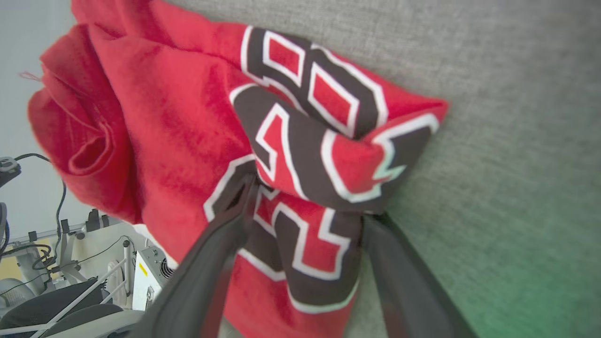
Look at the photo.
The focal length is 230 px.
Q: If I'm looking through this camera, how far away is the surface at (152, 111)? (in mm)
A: about 125 mm
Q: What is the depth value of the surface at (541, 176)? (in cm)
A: about 5.5 cm
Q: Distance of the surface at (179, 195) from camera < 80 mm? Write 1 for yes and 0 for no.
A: 0
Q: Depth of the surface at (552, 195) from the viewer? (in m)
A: about 0.054 m
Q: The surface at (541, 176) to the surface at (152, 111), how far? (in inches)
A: about 6.4 in
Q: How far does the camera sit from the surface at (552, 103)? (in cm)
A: about 5.1 cm
